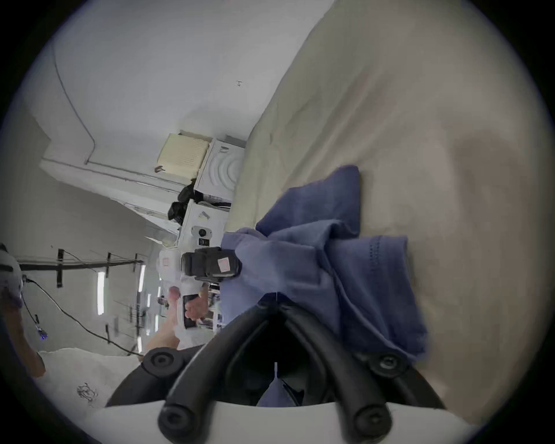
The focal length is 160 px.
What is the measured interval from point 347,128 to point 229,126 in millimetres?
1528

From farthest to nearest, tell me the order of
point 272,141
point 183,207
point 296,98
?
point 183,207 → point 272,141 → point 296,98

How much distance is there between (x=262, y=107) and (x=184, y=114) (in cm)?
75.3

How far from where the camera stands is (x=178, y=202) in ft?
3.895

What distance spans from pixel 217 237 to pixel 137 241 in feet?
13.810

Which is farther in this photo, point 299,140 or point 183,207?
point 183,207

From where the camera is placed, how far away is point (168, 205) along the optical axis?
1.848 metres

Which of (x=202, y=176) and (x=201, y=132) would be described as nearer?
(x=202, y=176)

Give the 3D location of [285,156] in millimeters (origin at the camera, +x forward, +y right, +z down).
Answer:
(264, 13, -112)

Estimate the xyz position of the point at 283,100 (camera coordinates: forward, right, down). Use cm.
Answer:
(42.4, 1.7, -38.2)

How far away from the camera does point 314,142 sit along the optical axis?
179 millimetres

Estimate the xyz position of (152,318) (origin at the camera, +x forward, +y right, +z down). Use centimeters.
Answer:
(302.2, -331.2, 254.4)

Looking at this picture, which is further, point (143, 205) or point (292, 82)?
point (143, 205)

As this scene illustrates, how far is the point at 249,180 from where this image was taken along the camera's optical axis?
0.585 metres

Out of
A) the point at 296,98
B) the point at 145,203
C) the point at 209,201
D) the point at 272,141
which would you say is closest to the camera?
the point at 296,98

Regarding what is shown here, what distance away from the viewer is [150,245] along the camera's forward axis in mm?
3646

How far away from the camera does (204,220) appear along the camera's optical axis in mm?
1185

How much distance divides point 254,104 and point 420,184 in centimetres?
135.9

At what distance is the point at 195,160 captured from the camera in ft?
4.502

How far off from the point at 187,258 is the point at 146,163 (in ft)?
7.996

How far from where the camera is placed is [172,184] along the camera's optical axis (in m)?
1.874

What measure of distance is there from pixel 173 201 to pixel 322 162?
2.218 metres

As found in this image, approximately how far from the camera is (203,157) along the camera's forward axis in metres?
1.405
